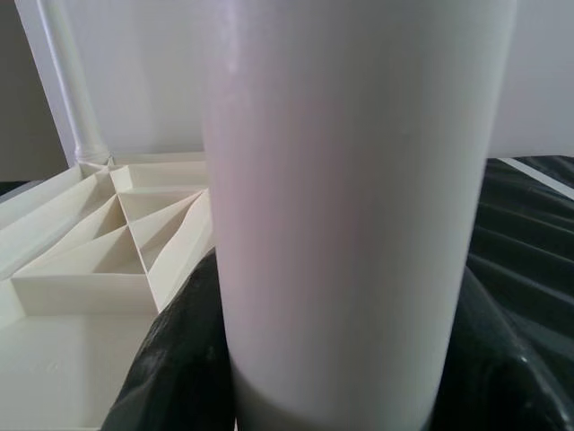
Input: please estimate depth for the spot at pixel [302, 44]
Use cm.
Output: 4.7 centimeters.
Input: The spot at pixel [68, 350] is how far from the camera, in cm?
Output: 23.6 centimeters.
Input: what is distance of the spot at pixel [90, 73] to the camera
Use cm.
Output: 47.2 centimeters.
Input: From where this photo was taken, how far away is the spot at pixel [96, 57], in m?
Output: 0.467 meters.
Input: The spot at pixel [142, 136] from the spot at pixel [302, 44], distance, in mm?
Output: 504 millimeters.
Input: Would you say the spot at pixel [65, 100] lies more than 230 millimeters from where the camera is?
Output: Yes.
